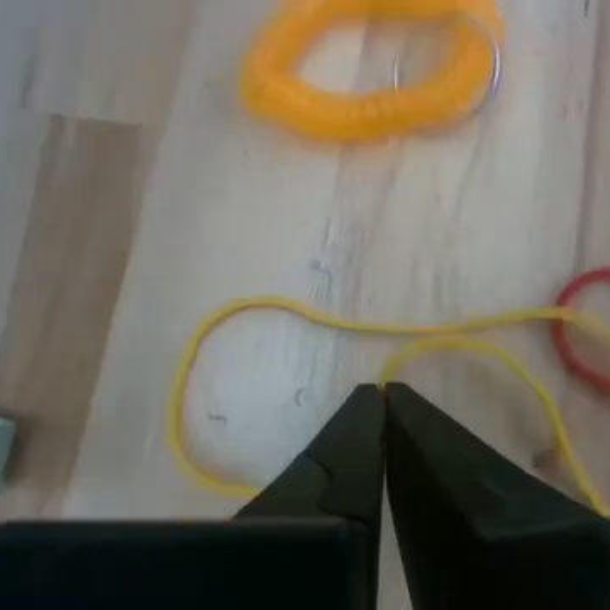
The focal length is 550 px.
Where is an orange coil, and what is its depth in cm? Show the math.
Pixel: (341, 117)
Opposite edges: (243, 71), (499, 71)
Span in pixels = 499 - 243 = 256 px
True span ≈ 6.0 cm
Distance from the camera = focal length · true span / span in pixels = 550 · 6.0 / 256 = 12.9 cm
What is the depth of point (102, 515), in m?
0.116
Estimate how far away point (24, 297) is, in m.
0.128
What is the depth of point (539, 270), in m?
0.116
